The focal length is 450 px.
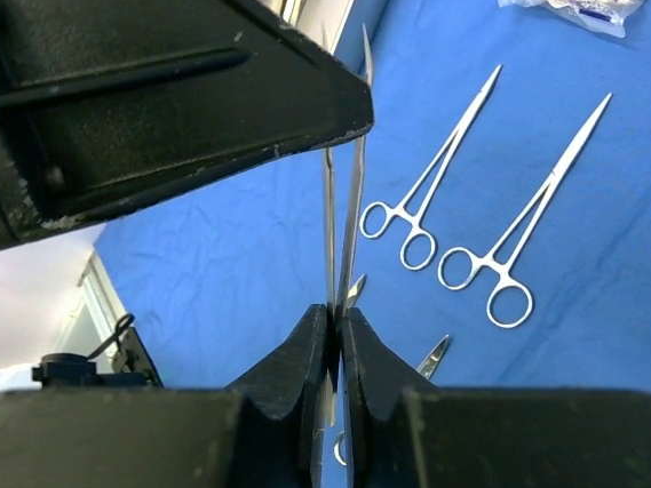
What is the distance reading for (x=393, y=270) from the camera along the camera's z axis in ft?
1.153

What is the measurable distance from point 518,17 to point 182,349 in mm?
458

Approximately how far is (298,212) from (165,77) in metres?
0.341

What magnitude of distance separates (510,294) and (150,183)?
0.253 m

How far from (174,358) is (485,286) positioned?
376mm

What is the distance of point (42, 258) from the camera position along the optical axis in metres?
0.693

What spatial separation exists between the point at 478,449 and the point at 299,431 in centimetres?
4.1

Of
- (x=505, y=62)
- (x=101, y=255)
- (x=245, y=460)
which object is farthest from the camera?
(x=101, y=255)

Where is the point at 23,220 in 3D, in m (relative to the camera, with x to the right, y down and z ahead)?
(-0.052, -0.004, 0.079)

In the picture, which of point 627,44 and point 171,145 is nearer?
point 171,145

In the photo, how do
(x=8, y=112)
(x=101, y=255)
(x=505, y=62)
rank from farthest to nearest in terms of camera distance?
(x=101, y=255)
(x=505, y=62)
(x=8, y=112)

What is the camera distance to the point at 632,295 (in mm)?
244

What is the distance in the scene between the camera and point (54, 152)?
8.9 centimetres

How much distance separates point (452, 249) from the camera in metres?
0.319

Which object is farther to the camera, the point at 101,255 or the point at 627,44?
the point at 101,255

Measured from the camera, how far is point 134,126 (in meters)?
0.094

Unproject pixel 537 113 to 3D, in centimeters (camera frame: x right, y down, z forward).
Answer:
(14.2, -8.8, 29.9)

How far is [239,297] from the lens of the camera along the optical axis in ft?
1.532

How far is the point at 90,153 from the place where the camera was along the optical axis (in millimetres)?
92

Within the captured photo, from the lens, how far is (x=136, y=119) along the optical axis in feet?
0.308

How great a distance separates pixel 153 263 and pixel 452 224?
16.39 inches

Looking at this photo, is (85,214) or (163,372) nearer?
(85,214)

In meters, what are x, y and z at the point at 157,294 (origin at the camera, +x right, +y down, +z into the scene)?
(-0.213, 0.064, 0.573)
